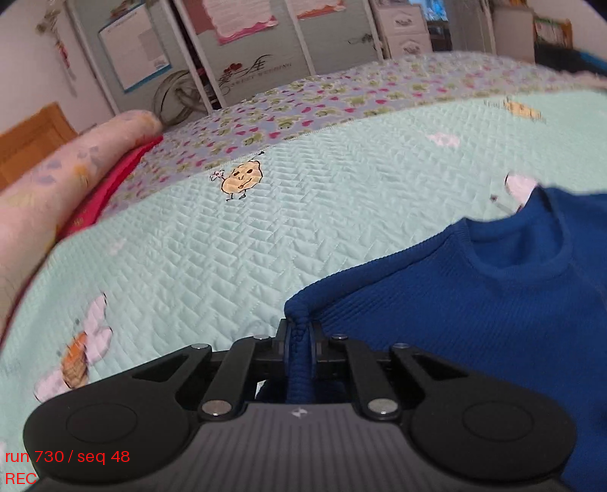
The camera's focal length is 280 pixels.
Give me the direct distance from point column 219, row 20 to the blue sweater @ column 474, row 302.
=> 2.143 meters
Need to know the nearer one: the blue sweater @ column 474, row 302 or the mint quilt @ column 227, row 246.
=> the blue sweater
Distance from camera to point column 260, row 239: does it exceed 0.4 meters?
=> no
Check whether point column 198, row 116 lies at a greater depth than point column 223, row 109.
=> yes
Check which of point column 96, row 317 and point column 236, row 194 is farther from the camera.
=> point column 236, row 194
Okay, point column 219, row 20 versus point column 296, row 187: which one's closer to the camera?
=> point column 296, row 187
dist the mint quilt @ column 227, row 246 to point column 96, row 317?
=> 0.211 meters
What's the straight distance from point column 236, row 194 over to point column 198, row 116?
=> 1.827 meters
